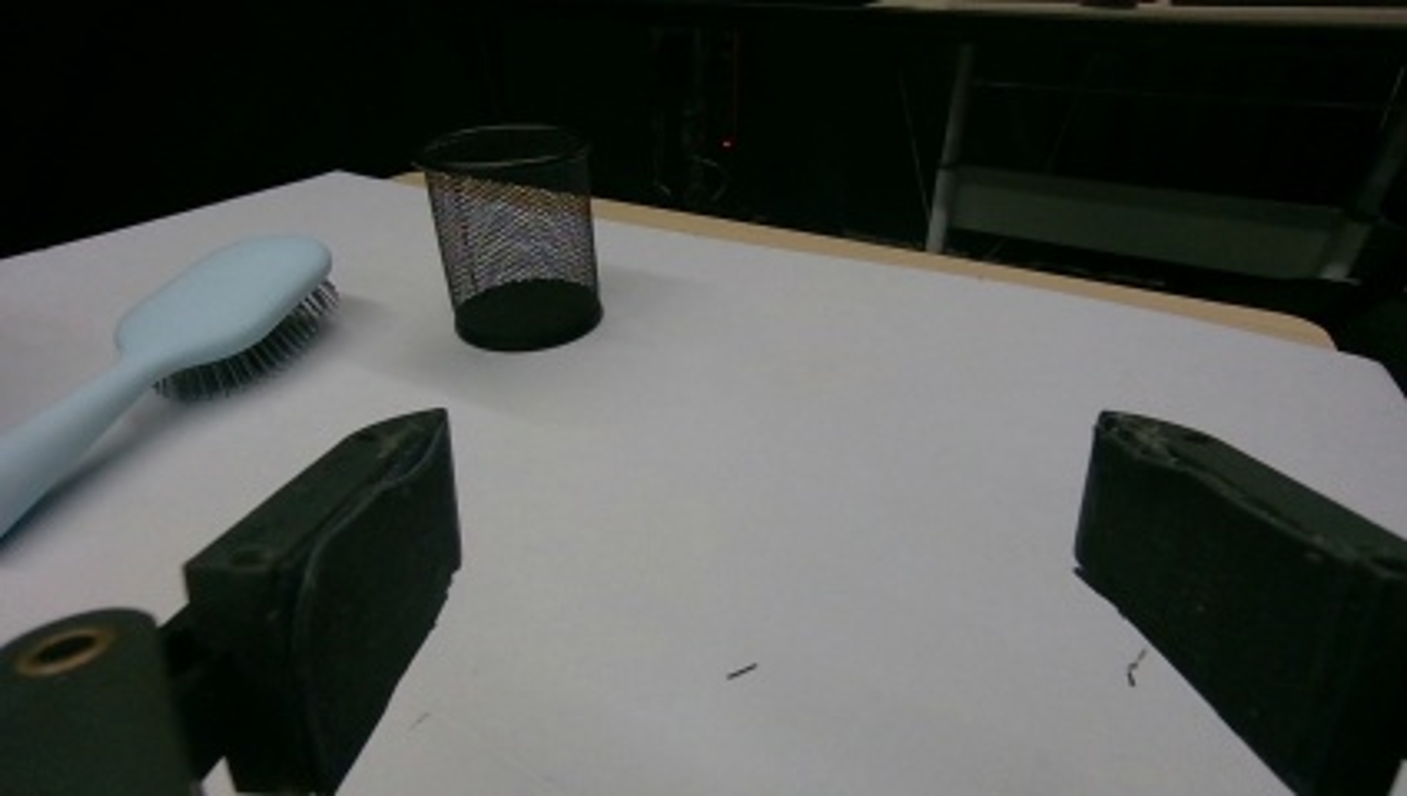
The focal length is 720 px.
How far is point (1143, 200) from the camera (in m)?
1.499
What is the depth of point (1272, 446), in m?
0.302
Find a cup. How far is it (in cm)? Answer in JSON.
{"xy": [506, 174], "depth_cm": 33.1}
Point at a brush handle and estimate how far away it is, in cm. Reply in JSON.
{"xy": [44, 442], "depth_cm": 27.8}
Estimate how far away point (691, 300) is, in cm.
43.5
